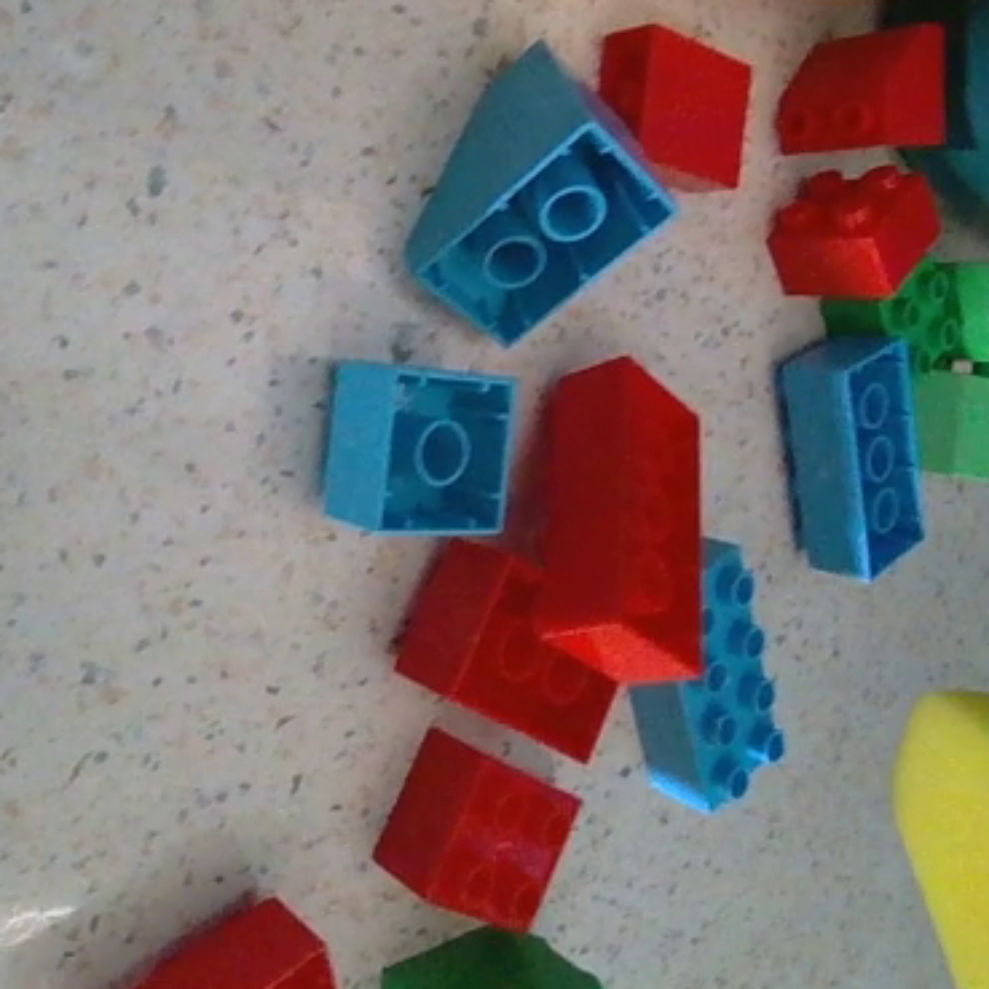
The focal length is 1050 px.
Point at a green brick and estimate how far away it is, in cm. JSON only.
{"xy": [491, 963], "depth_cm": 23.4}
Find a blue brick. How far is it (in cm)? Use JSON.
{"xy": [545, 196], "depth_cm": 20.9}
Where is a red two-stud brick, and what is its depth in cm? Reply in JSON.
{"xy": [475, 840], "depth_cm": 21.9}
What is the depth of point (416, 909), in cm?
23.6
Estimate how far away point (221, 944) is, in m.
0.197
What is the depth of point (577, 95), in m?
0.203
